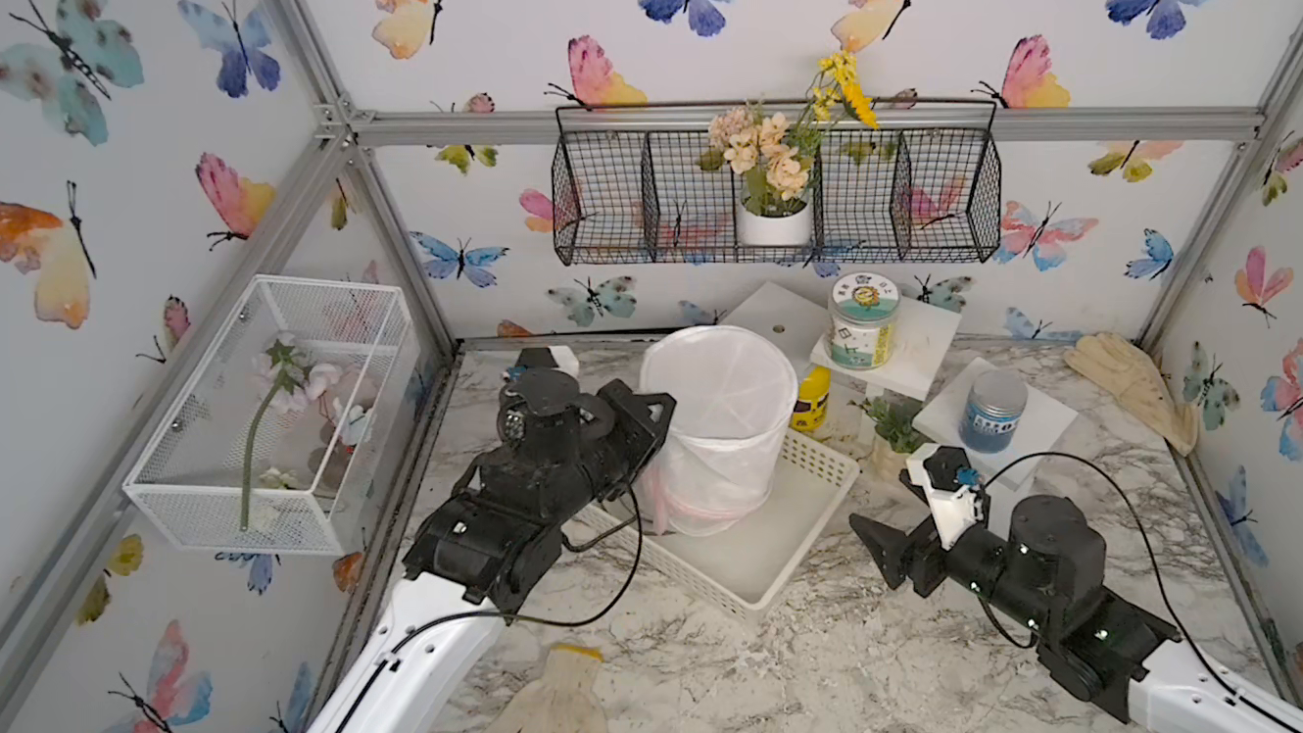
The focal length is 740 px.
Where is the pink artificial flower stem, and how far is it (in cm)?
(289, 377), 76.2 cm
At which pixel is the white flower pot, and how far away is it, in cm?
(795, 228), 92.9 cm
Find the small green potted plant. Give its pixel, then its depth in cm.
(893, 418), 100.7 cm
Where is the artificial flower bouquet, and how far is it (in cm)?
(773, 158), 82.4 cm
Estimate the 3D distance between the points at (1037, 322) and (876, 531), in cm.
72.0
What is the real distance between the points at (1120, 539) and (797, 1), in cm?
80.7
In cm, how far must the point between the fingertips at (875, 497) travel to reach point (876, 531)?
7.1
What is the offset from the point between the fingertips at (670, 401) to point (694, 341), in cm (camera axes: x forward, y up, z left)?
5.4, 6.4, -1.8
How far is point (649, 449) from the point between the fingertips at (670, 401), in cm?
10.4
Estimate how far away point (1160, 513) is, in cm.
103.4
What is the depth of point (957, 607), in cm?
88.1
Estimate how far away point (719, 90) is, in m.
0.906
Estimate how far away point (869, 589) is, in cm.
95.6
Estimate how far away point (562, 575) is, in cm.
92.7
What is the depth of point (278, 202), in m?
0.834
